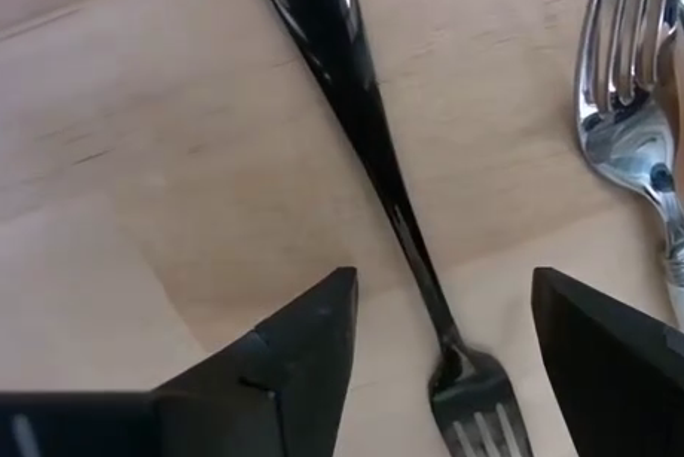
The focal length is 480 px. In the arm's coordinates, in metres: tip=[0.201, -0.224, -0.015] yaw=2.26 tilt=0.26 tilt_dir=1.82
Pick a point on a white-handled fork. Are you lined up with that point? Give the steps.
White-handled fork: pixel (657, 173)
Where the gripper would land: (445, 285)
Gap right in the image ≈ 0.047 m
Gap up in the image ≈ 0.024 m
Image right, in the arm's axes = (cos(yaw), sin(yaw)) = (cos(2.26), sin(2.26)) = (-0.636, 0.772)
Image up, in the arm's axes = (-sin(yaw), cos(yaw)) = (-0.772, -0.636)
Move = gap right × image right + gap up × image up = 0.047 × (-0.636, 0.772) + 0.024 × (-0.772, -0.636) = (-0.048, 0.021) m
New position = tip + move = (0.201, -0.224) + (-0.048, 0.021) = (0.153, -0.203) m
Distance to move = √((-0.048)² + 0.021²) = 0.052 m
Lined up (within 0.02 m)? 0.052 ≥ 0.02, so no
